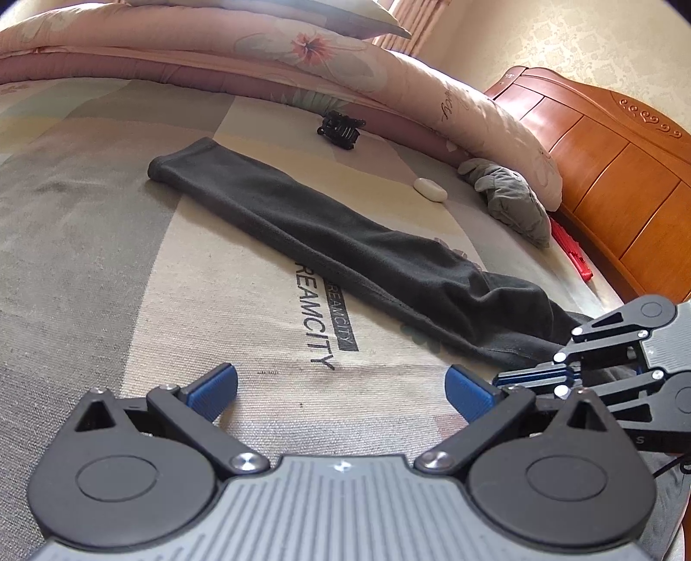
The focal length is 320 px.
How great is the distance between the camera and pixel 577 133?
2.992 feet

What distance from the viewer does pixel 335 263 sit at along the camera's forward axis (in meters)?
0.240

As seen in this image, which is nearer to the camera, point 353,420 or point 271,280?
point 353,420

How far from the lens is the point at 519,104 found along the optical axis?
119.0cm

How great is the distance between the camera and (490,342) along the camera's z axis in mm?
251

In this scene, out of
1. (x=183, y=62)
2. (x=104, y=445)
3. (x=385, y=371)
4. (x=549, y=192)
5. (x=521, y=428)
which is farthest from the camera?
(x=549, y=192)

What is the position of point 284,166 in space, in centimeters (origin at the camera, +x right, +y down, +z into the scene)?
(-6.8, -14.9, 35.8)

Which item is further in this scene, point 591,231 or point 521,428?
point 591,231

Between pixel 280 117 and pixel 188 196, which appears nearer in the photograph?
pixel 188 196

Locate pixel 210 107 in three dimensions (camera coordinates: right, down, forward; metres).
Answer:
(-0.218, -0.306, 0.440)

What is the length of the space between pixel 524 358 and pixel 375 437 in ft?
0.552

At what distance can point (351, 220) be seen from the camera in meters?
0.305

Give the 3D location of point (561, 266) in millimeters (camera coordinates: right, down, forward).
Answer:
(465, -54, 568)

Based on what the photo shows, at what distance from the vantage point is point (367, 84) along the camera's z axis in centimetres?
56.3

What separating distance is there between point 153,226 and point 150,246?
0.024 m

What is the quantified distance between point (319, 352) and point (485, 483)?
0.472 ft

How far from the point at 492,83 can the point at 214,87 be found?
170.6cm

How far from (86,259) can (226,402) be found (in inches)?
5.31

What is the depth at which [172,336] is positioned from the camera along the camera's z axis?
0.150 m

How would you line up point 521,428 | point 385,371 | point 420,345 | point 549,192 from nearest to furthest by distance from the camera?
point 521,428 → point 385,371 → point 420,345 → point 549,192

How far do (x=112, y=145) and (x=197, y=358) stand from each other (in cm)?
28.5

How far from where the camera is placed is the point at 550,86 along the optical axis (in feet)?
3.445

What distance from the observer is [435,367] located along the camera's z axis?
0.712 feet
